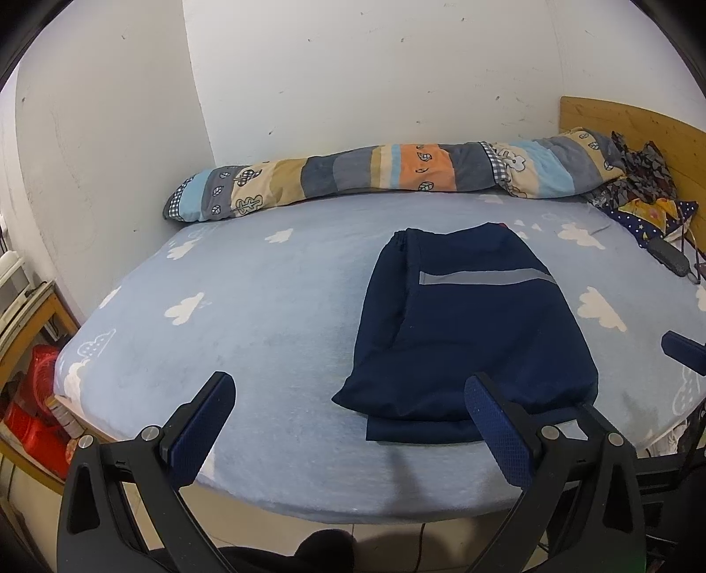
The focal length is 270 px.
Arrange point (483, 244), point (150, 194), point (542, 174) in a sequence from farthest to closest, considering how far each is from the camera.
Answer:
point (150, 194), point (542, 174), point (483, 244)

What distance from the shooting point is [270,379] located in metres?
0.301

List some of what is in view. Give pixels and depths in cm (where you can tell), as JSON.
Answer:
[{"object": "folded navy garment", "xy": [467, 326], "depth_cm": 27.0}, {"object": "light blue bed", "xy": [247, 308], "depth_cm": 42.3}, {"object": "red basket", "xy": [31, 414]}, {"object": "long patchwork bolster", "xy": [397, 172], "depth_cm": 74.5}]

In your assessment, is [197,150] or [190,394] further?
[197,150]

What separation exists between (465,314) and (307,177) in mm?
699

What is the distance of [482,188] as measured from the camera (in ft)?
2.295

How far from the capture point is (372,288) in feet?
1.077

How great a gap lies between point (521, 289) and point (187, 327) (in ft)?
1.678

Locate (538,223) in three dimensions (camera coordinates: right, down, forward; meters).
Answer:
(0.447, -0.171, 0.520)

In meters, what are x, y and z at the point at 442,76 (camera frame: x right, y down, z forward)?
(0.426, -1.014, 0.899)

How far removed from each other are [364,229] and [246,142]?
3.353ft

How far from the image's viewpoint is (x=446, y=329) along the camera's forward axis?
0.272 meters

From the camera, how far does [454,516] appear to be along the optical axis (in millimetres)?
170

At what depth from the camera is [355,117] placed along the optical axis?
1.079 meters

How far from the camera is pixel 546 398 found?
0.176 m

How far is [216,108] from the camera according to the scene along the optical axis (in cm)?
103.6

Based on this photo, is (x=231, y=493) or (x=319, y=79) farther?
(x=319, y=79)

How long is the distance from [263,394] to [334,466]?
117 mm
